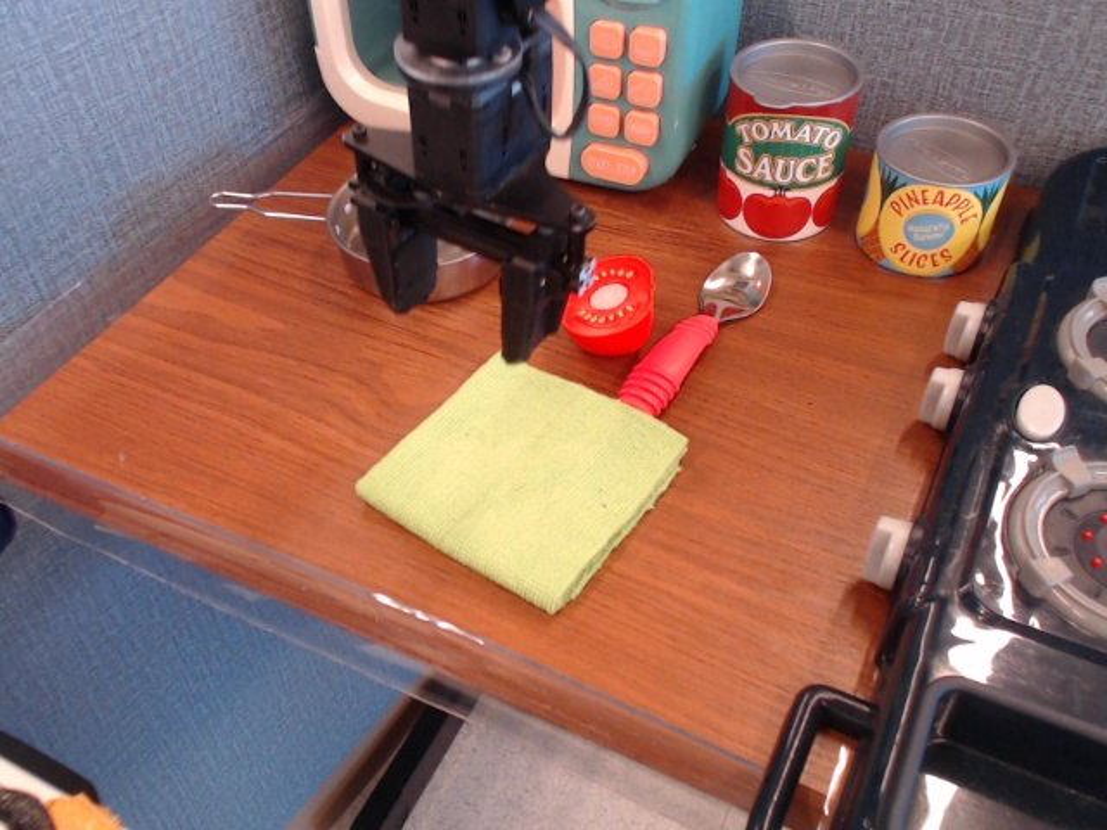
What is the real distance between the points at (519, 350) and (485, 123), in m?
0.08
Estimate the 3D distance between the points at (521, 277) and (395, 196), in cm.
6.4
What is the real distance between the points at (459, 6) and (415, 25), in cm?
1.7
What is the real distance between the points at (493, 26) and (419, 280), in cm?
12.0
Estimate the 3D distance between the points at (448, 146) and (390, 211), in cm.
4.6
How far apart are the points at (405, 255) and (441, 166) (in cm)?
5.6
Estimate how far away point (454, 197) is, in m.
0.35
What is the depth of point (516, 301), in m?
0.36
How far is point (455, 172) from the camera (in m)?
0.35
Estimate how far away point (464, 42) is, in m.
0.31
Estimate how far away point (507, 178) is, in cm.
35.9
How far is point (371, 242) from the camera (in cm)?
38.8
